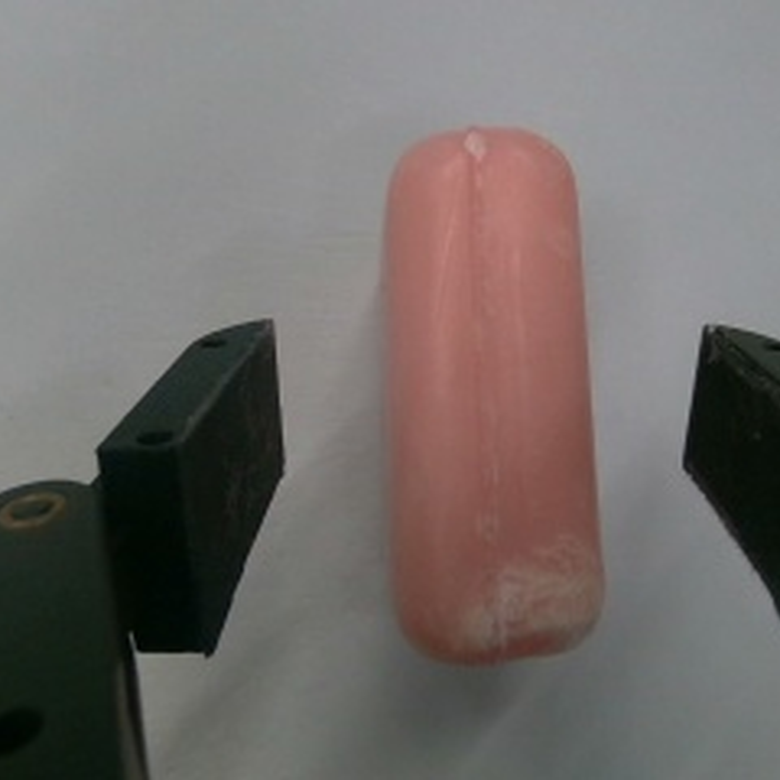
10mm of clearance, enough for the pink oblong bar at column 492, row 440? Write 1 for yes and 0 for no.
0
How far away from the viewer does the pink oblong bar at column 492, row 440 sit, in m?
0.095m
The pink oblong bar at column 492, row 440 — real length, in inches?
2.9in
